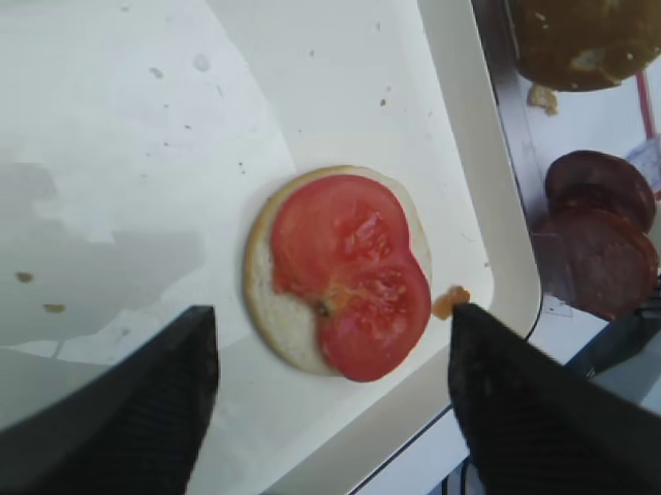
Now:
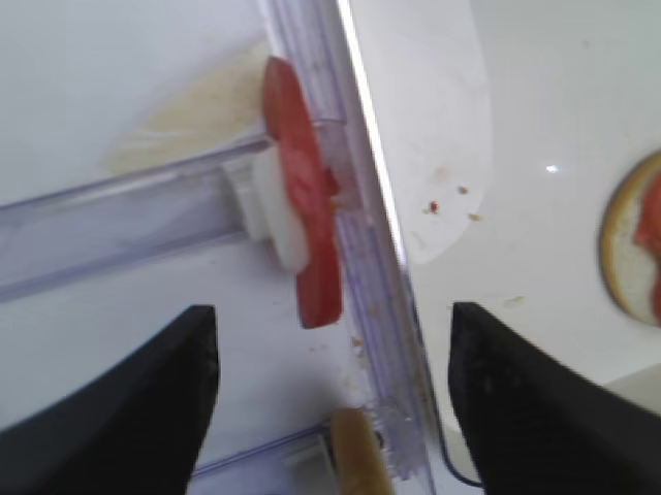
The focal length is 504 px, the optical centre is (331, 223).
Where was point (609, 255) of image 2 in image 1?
[254, 310]
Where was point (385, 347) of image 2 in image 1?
out of view
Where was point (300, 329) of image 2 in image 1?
out of view
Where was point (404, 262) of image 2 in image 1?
out of view
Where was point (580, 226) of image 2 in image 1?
[216, 284]
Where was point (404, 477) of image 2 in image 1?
out of view
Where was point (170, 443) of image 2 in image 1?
on the gripper
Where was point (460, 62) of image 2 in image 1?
out of view
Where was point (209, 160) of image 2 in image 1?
out of view
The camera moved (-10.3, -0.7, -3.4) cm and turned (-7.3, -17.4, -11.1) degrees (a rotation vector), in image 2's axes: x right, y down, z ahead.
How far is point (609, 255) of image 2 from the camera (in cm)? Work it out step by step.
Same point in image 1: (254, 310)
Lens distortion: small
Without the rotation = (254, 310) rotated by (7.3, 17.4, 11.1) degrees = (399, 243)
Shift in x = 399 - 609 = -210 px
Pixels from centre = 399 - 331 = 68 px
Depth = (focal length · move right - pixels from centre · move ahead) / shift = (504 · (-10.3) - 68 · (-3.4)) / (-210) = (-5191.2 - (-231.2)) / (-210) = -4960 / (-210) = 23.6 cm
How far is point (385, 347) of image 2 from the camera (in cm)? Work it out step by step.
Same point in image 1: out of view, so can't triangulate
Depth by eye ≈ 23.4 cm
